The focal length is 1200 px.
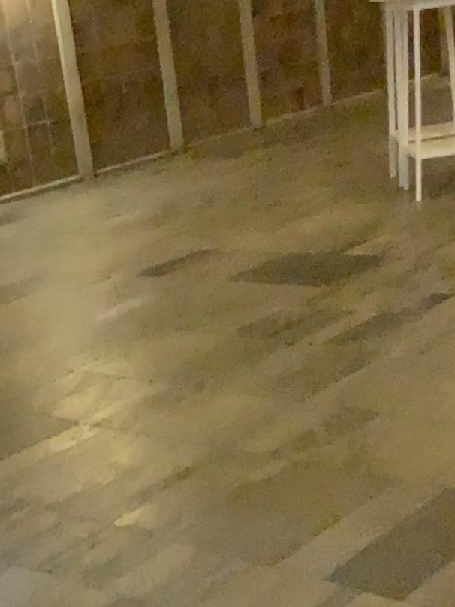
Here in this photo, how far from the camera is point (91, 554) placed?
3226 mm

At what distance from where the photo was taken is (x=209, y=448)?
3875 millimetres

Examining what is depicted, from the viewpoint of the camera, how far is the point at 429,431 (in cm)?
378

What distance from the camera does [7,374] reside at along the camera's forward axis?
494cm

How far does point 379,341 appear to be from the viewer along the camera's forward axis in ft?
15.6

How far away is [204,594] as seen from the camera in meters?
2.93
